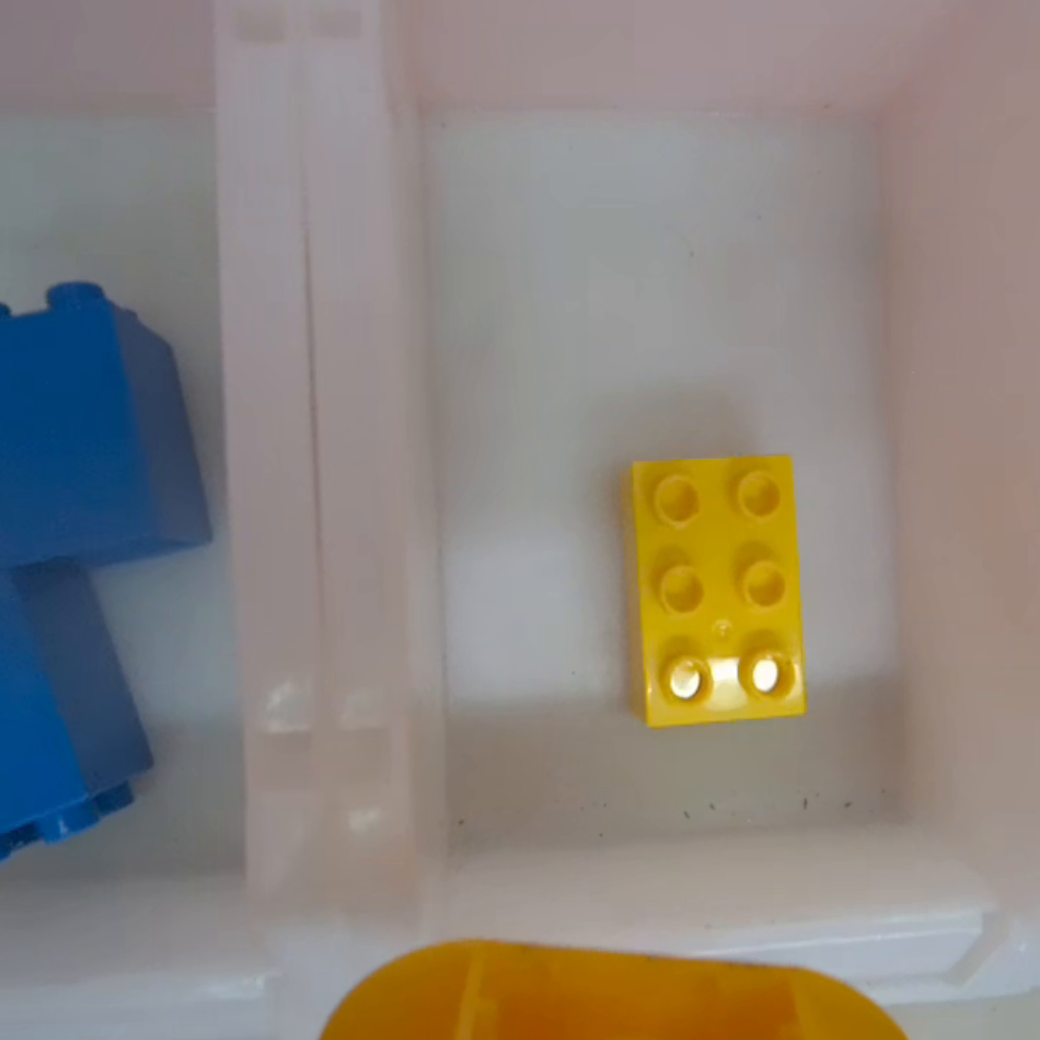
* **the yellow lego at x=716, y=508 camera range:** 0.186 m.
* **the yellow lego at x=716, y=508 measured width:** 0.032 m.
